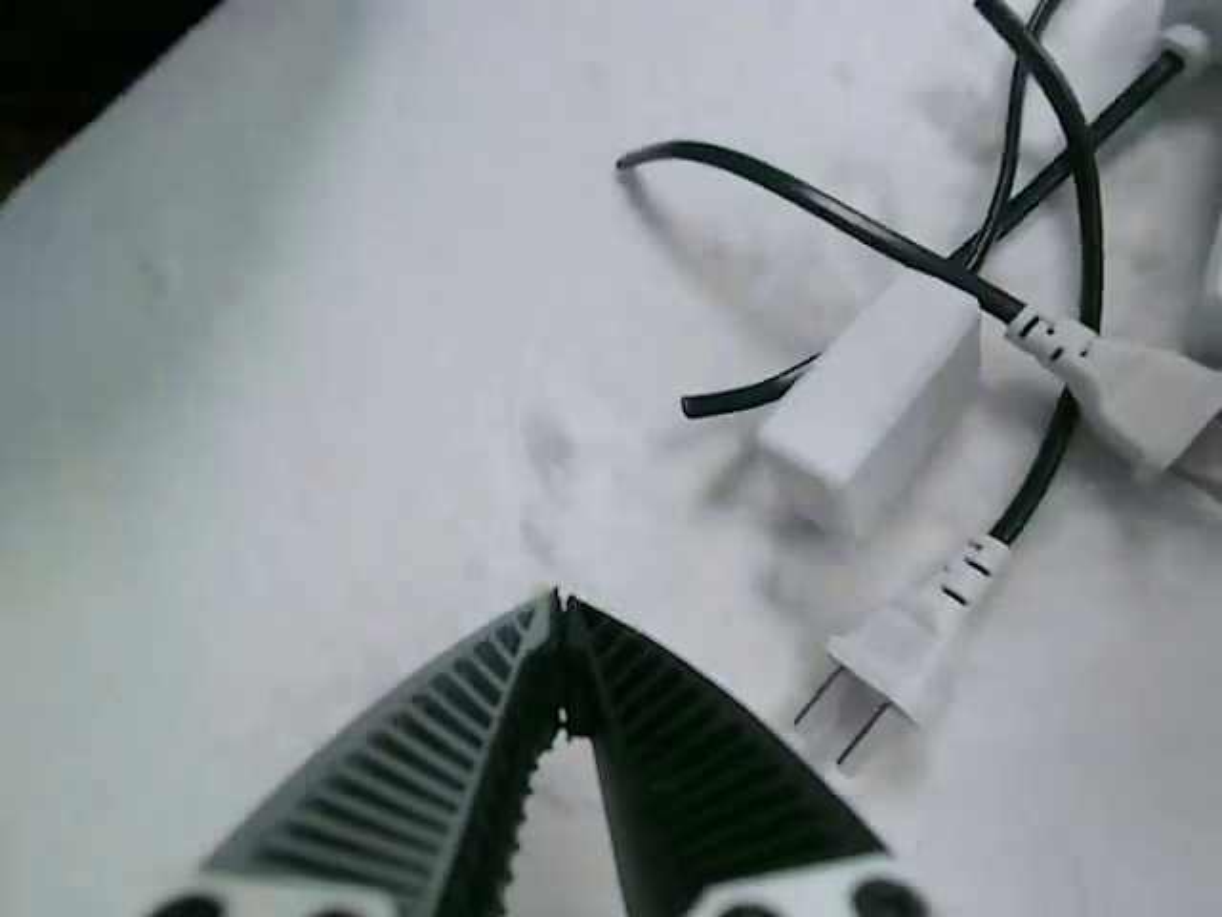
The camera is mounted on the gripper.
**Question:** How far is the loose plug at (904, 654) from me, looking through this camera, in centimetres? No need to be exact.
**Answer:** 15

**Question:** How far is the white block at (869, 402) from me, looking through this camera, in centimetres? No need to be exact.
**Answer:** 14

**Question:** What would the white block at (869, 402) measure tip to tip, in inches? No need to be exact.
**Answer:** 2

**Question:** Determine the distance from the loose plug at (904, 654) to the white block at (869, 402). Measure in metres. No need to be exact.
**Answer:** 0.05

